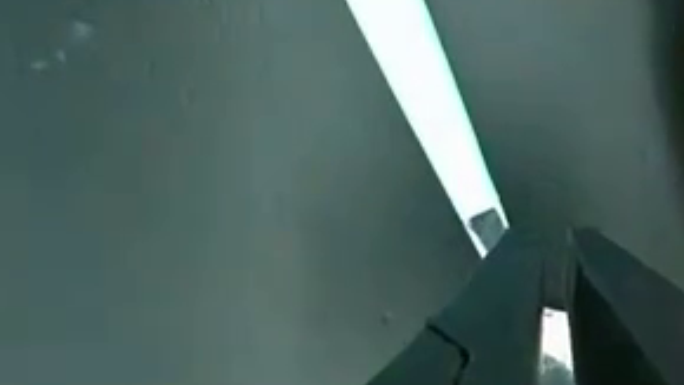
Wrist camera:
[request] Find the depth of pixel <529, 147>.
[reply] The depth is 0.167m.
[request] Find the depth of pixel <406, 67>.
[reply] The depth is 0.168m.
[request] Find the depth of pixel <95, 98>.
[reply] The depth is 0.187m.
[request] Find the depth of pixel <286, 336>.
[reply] The depth is 0.182m.
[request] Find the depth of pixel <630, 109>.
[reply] The depth is 0.161m.
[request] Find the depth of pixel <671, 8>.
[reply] The depth is 0.158m.
